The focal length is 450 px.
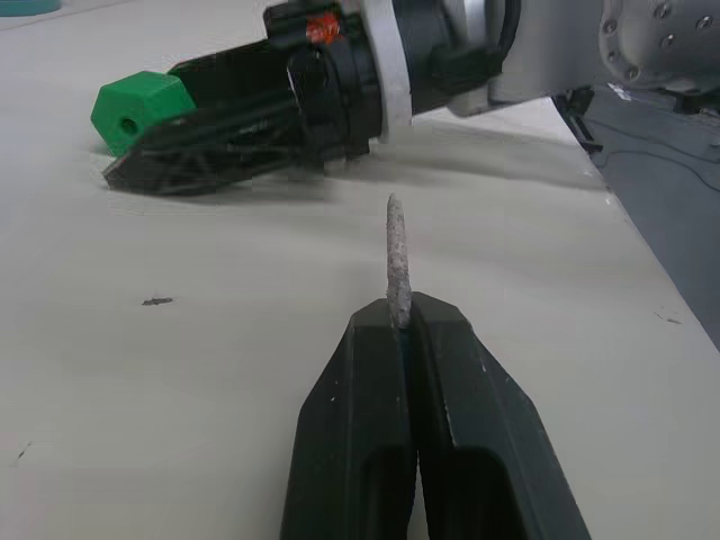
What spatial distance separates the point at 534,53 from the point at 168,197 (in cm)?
14.9

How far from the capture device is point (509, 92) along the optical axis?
7.29 inches

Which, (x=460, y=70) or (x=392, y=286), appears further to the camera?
(x=460, y=70)

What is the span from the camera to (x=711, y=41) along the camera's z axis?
5.99 inches

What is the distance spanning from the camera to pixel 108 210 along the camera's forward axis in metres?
0.149

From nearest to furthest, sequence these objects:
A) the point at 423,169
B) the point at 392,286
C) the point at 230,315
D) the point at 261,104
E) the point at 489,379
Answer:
the point at 489,379, the point at 392,286, the point at 230,315, the point at 261,104, the point at 423,169

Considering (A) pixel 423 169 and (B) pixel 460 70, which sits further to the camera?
(A) pixel 423 169

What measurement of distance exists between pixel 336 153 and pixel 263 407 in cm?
10.4

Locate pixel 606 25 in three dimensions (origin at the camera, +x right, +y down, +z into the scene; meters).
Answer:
(0.090, -0.088, 0.159)

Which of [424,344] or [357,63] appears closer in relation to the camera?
[424,344]

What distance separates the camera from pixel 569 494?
5.5 centimetres

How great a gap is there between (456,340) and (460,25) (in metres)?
0.137

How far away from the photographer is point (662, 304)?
15.0 centimetres

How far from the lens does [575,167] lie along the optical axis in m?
0.232

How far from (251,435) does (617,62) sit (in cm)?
17.9

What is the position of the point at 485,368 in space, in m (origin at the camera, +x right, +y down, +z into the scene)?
(0.020, 0.015, 0.068)

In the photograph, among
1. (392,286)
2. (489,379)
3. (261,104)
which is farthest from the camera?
(261,104)

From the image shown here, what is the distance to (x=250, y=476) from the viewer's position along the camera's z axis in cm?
8.7

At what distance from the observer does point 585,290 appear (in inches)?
5.91

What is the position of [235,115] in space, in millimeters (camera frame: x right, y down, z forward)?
(-42, -52, 151)

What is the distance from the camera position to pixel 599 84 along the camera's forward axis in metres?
0.177

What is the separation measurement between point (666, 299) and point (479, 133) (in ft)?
0.452

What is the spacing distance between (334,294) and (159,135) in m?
0.083
